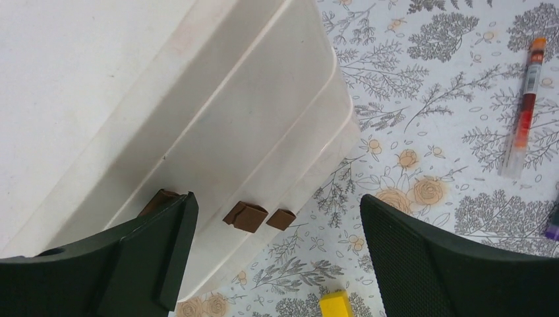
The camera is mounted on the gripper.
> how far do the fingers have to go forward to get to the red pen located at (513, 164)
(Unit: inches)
3.4 in
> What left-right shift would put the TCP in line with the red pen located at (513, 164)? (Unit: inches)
Right 8.7 in
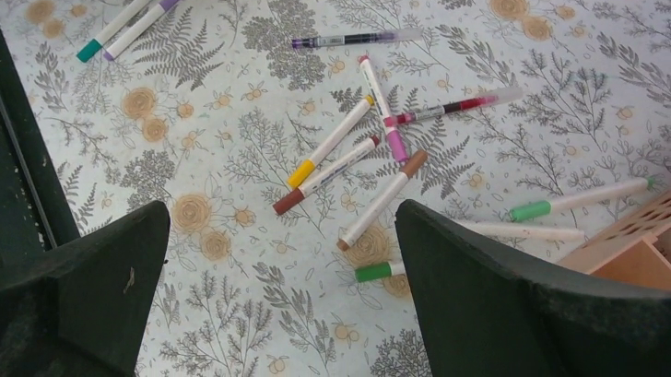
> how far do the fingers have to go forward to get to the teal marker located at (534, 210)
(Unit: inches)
4.3 in
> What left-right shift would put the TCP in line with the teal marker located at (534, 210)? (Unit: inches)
Right 8.8 in
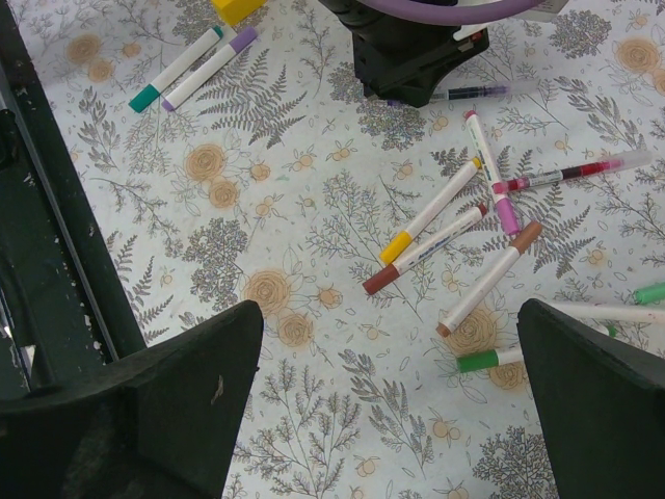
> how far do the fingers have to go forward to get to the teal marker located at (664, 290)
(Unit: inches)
4.7 in
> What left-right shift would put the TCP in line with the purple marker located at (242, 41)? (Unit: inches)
Left 6.1 in
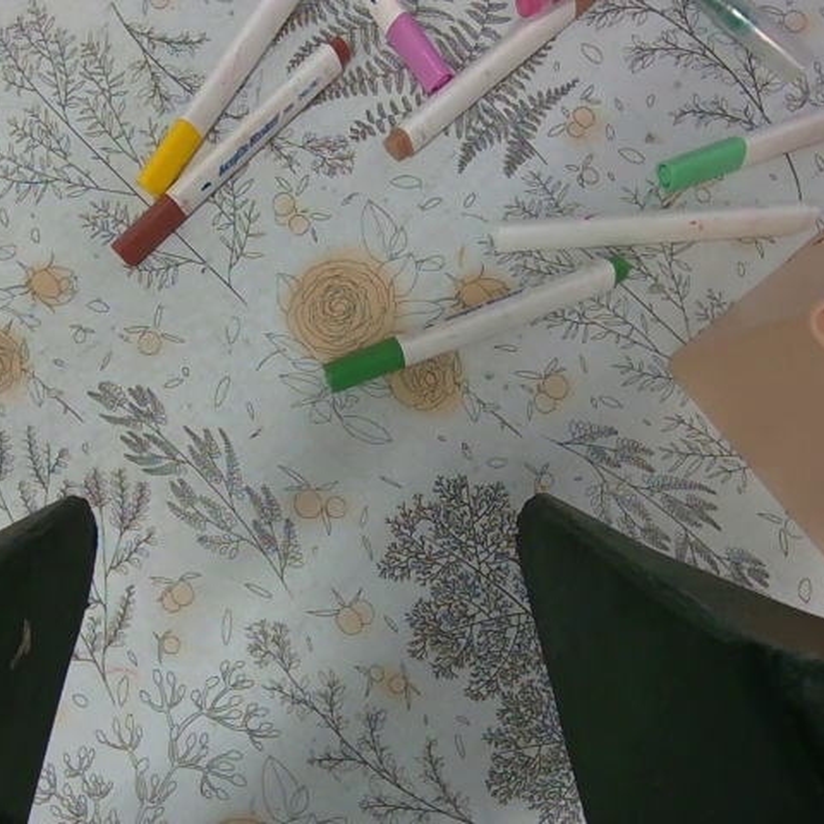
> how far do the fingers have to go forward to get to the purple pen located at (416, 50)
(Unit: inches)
8.5 in
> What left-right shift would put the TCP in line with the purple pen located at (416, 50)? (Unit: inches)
Right 1.7 in
